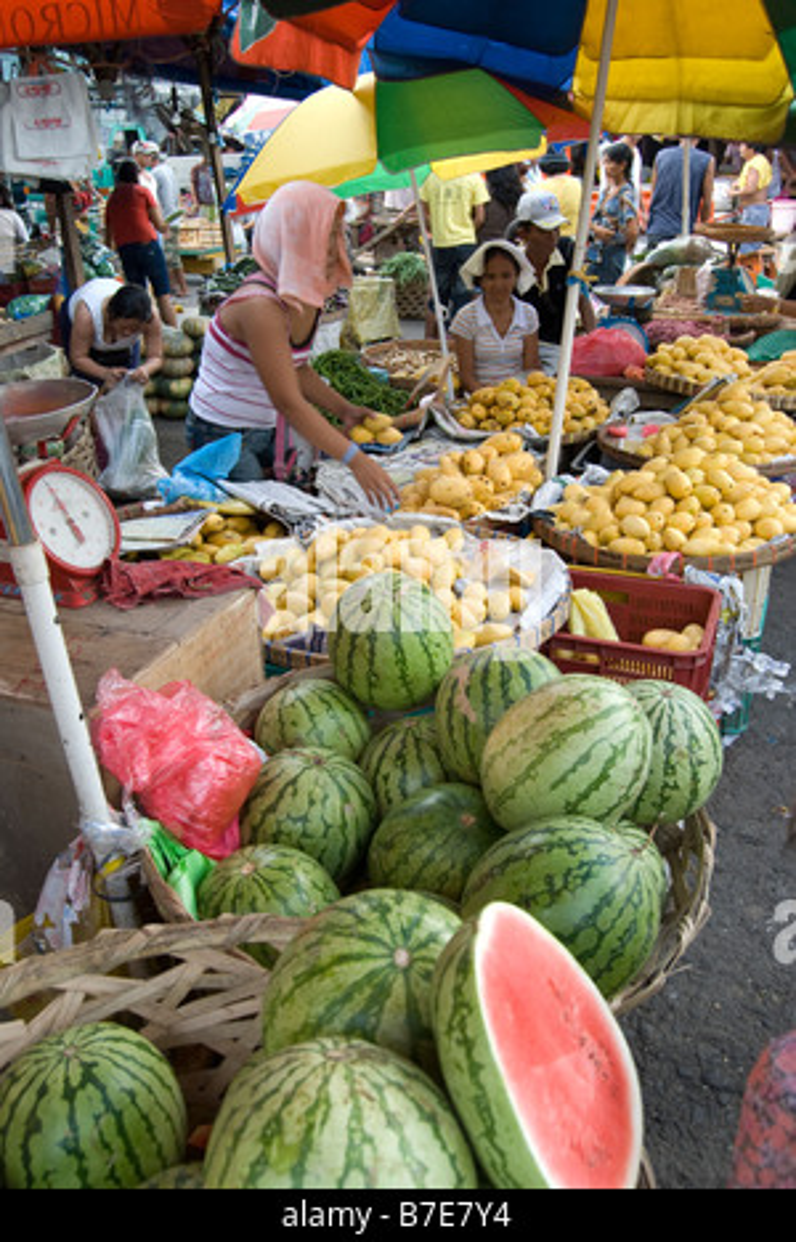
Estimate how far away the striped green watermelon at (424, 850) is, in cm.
167.9
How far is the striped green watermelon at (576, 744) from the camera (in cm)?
156.6
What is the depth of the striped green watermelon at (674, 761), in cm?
184.4
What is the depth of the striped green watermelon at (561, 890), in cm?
139.9
